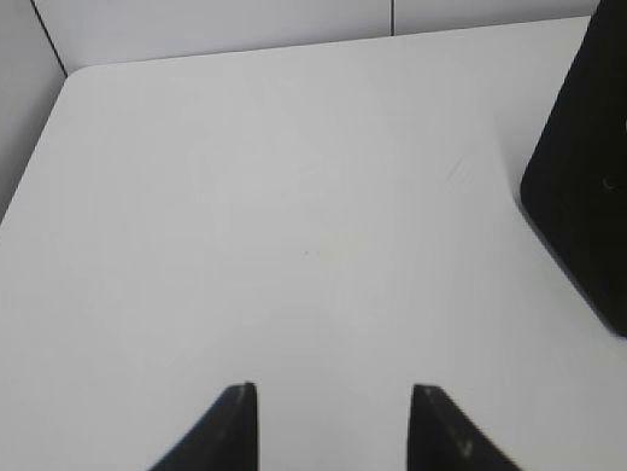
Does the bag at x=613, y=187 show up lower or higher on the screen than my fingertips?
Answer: higher
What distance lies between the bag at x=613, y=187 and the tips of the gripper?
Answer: ~34 cm
